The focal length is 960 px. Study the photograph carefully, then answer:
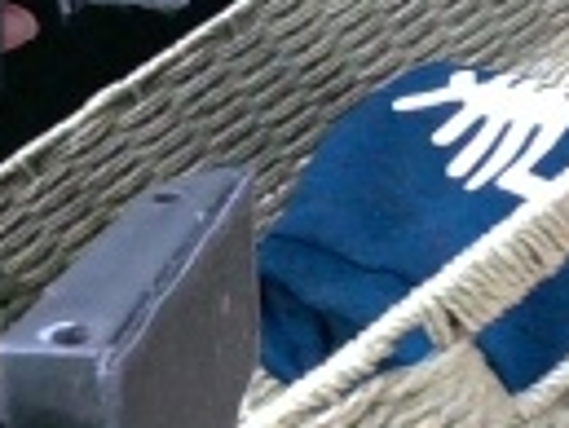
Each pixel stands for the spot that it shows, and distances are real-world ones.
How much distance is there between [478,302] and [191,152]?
25.4cm

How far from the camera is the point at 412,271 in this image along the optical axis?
337 mm

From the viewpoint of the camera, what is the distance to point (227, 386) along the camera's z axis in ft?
0.305

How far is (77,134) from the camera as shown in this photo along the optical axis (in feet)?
1.446

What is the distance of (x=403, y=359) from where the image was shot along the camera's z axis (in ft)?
0.751

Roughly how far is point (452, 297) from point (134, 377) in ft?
0.518

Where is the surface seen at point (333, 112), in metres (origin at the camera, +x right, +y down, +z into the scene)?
(0.025, -0.050, 0.470)

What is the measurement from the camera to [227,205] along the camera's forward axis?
0.094m

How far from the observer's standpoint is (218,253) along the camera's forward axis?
0.090 meters

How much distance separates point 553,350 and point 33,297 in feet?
0.843

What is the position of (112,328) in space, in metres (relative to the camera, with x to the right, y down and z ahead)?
(-0.012, 0.008, 0.073)

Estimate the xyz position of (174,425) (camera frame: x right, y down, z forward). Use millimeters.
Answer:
(-8, 17, 81)

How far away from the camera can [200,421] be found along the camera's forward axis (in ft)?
0.284

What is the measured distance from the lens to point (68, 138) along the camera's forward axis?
0.441 meters

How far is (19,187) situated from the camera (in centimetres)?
44.3
